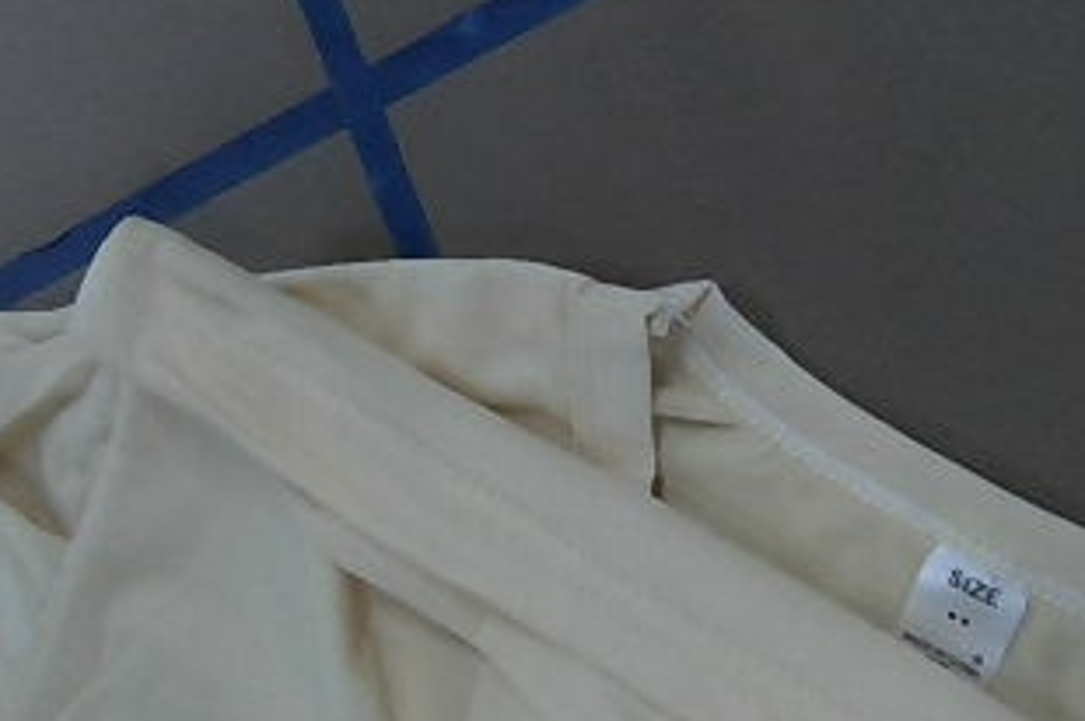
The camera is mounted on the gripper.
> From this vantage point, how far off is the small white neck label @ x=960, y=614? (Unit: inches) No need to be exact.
12 in.
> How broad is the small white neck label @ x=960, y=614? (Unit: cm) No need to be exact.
2 cm.
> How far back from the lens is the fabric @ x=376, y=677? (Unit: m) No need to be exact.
0.36 m.
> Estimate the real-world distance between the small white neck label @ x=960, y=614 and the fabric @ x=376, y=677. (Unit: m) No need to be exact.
0.13 m.
